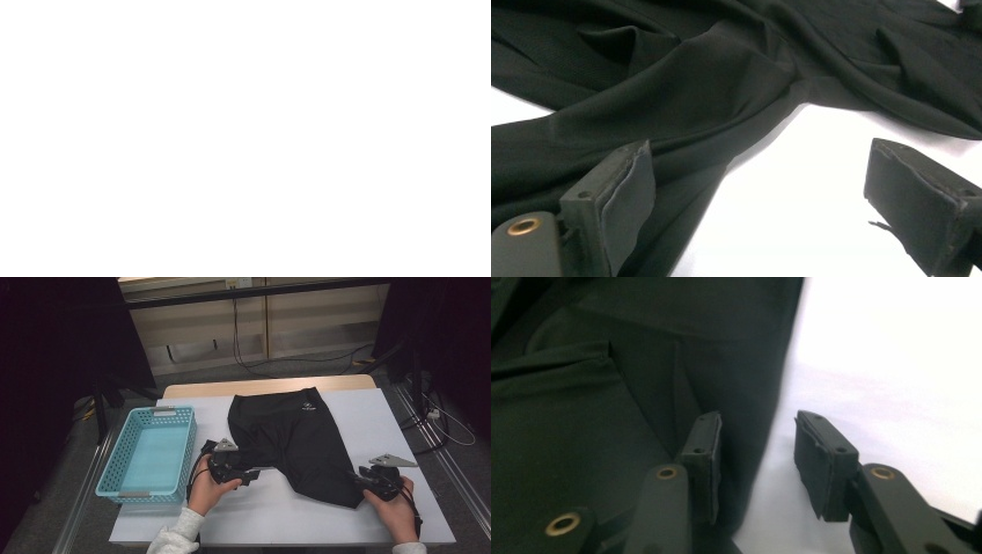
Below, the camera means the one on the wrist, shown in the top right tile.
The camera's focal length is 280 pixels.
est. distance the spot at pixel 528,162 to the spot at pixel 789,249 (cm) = 11
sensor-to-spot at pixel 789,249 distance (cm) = 13
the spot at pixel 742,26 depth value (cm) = 18
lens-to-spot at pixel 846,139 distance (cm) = 17
